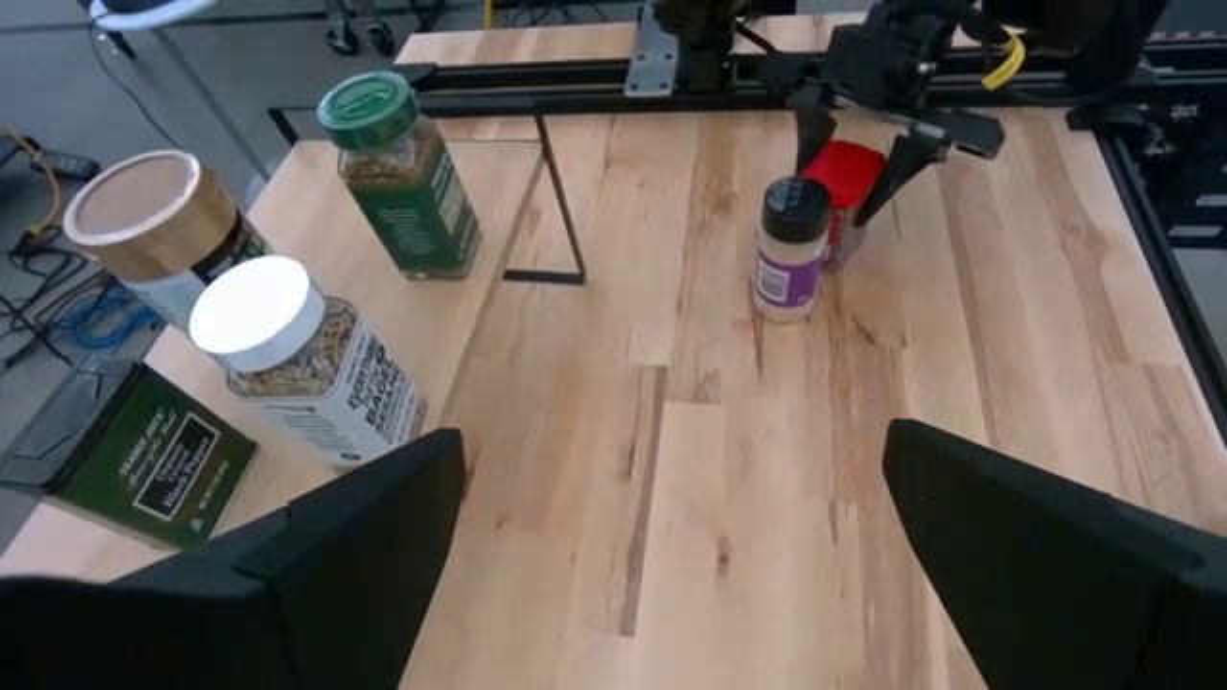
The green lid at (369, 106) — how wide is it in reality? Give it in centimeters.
4.3 cm
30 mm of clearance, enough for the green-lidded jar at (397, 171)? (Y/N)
N
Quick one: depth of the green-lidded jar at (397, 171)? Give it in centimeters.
29.6 cm
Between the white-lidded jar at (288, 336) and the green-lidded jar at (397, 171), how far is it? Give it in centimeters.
11.4 cm
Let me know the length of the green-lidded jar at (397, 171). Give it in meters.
0.110 m
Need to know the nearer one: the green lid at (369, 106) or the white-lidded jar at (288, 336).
the white-lidded jar
